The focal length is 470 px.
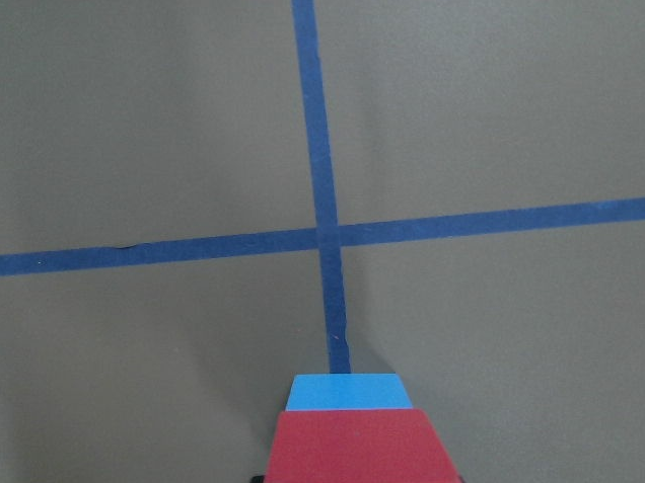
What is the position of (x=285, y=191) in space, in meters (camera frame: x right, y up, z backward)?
(-0.017, 0.023, -0.220)

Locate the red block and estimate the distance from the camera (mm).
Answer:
(362, 450), 152 mm

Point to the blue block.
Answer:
[349, 392]

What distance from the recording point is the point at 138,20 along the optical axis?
0.220m

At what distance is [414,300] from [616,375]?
10.1 centimetres

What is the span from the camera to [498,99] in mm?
217

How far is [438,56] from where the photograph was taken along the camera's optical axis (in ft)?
0.711

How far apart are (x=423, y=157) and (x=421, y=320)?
0.250 ft

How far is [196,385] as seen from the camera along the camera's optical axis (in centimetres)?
22.4

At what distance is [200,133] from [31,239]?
0.095m

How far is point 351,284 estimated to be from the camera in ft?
0.724

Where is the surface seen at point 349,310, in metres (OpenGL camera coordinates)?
(0.013, -0.032, -0.221)

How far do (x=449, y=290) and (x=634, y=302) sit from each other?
0.281ft

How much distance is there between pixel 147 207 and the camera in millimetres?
222

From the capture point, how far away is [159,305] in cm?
22.3

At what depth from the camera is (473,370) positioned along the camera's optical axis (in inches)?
8.67
